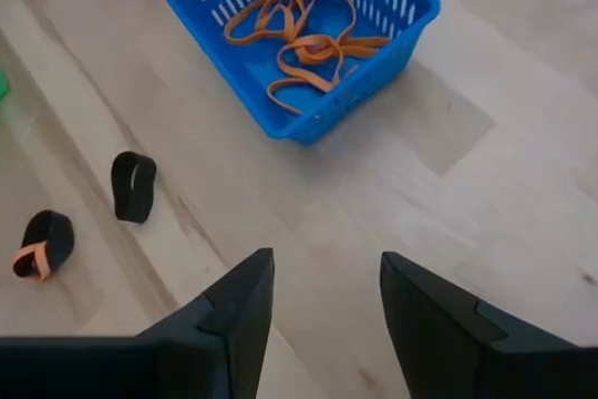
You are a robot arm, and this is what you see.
For the TCP to aim directly at the blue basket near (361, 77), the required in-plane correction is 2cm right and 5cm up.
In the gripper's forward direction, the gap from the tips to the blue basket near (361, 77) measures 10cm.
